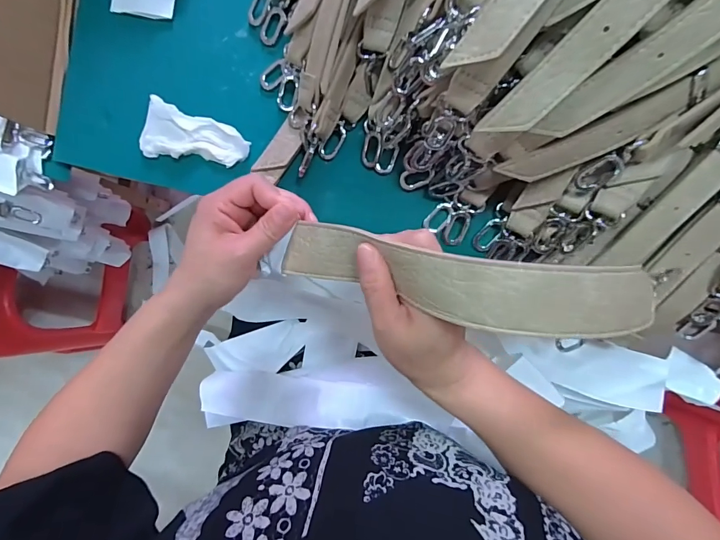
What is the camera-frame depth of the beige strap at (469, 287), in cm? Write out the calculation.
Opposite edges: (284, 259), (653, 313)
True span parallel to the image plane ≈ 23.1 cm
Apparent span = √((653 − 284)² + (313 − 259)²) = 373 px
Focal length ≈ 400 px
Depth = focal length × true span / apparent span = 400 × 23.1 / 373 = 24.8 cm
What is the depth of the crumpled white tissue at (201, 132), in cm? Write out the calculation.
Opposite edges: (144, 125), (250, 152)
True span parallel to the image plane ≈ 9.6 cm
Apparent span = √((250 − 144)² + (152 − 125)²) = 109 px
Depth = focal length × true span / apparent span = 400 × 9.6 / 109 = 35.2 cm
